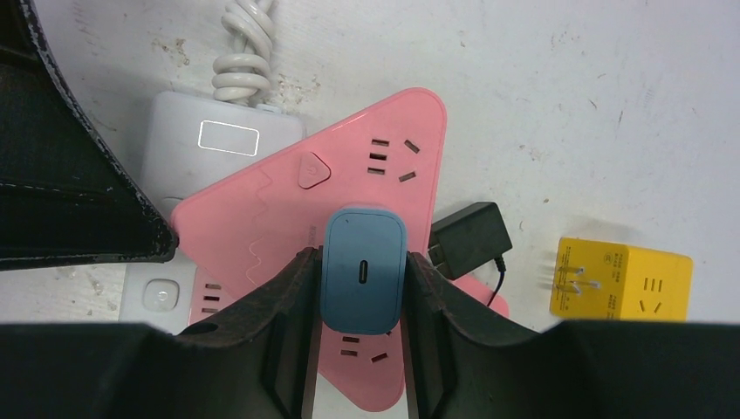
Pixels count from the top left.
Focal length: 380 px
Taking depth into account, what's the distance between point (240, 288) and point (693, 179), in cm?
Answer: They're about 39.0 cm apart.
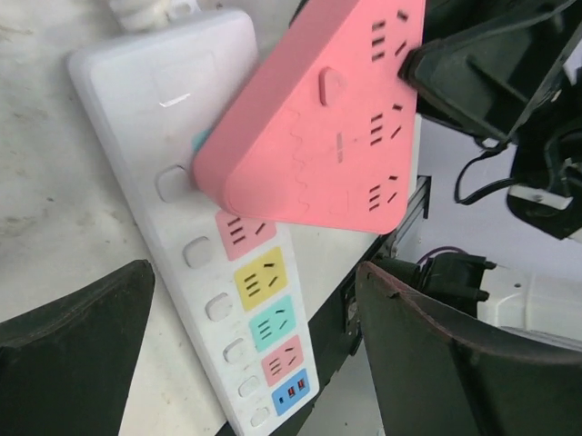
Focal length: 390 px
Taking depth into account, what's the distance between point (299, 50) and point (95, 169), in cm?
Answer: They're about 10.7 cm apart.
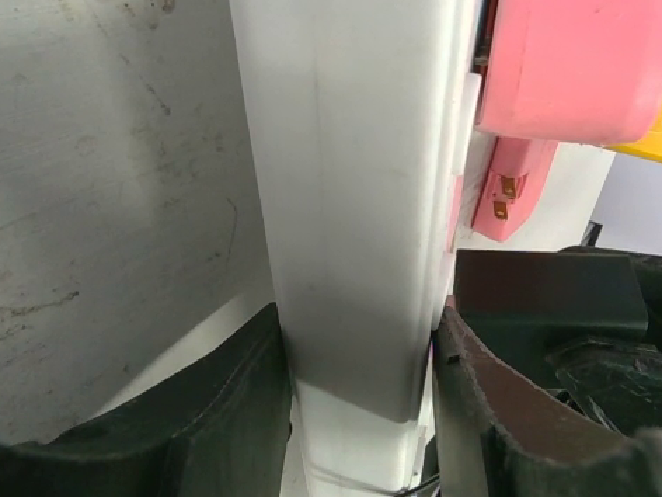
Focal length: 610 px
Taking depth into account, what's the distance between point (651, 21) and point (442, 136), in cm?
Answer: They're about 4.5 cm apart.
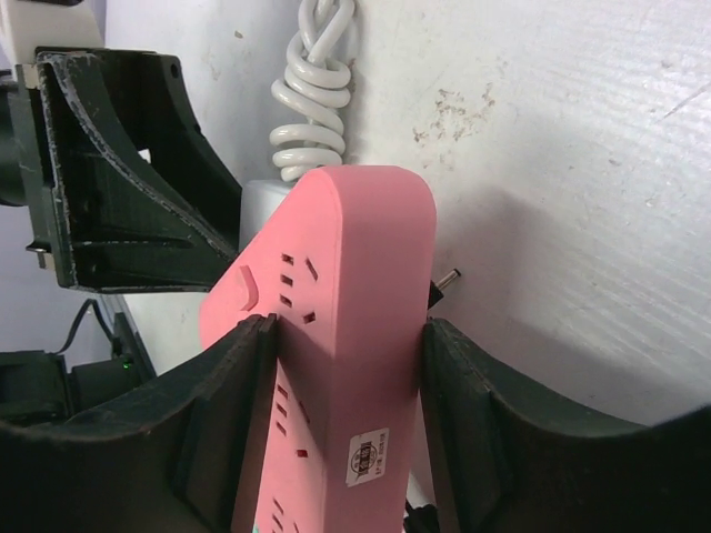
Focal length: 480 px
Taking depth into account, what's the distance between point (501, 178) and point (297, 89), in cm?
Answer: They're about 9.6 cm apart.
